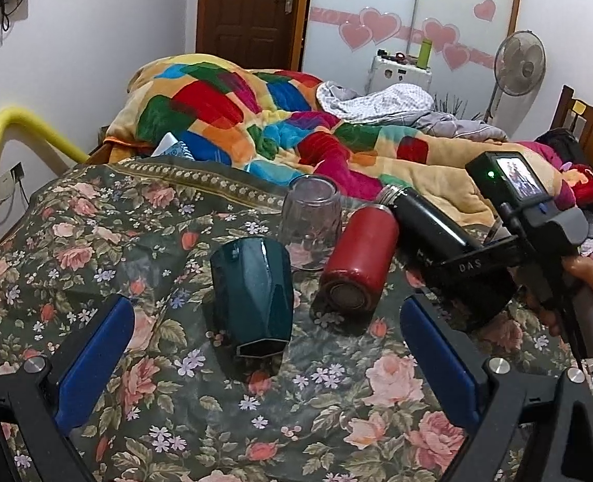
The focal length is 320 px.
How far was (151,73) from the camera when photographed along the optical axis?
2.555ft

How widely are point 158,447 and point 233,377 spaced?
0.089m

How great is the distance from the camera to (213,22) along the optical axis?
2.223 metres

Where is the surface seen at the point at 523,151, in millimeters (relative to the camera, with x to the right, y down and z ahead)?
(605, -211, 660)

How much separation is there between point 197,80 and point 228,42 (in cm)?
212.5

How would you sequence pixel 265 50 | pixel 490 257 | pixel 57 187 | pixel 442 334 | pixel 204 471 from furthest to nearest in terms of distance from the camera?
pixel 265 50 → pixel 57 187 → pixel 490 257 → pixel 204 471 → pixel 442 334

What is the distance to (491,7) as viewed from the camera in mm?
1477

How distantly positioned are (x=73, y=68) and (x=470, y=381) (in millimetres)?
1683

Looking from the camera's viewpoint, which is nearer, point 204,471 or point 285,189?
point 204,471

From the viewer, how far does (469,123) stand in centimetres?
80.9

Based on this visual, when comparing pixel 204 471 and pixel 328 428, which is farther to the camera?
pixel 328 428

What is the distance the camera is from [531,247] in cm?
20.3

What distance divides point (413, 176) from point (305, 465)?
66.1 cm

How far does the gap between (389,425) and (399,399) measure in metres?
0.027

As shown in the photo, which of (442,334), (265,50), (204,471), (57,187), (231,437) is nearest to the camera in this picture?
(442,334)

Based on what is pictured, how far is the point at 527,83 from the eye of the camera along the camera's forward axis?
1356mm

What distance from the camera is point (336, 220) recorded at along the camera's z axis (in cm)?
32.8

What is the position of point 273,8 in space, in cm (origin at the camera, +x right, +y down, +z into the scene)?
(-15.0, -191.9, 213.7)

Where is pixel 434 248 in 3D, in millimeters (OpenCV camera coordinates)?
(156, 11, 337)

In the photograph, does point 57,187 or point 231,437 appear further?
point 57,187

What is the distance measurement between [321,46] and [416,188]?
164.2 centimetres

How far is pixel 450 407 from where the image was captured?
0.079 m

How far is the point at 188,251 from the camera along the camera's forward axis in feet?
1.206
